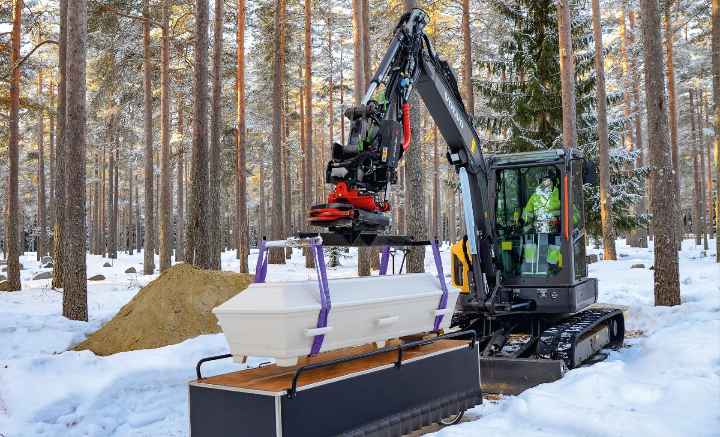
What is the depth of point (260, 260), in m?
4.07
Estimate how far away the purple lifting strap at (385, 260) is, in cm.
552.1
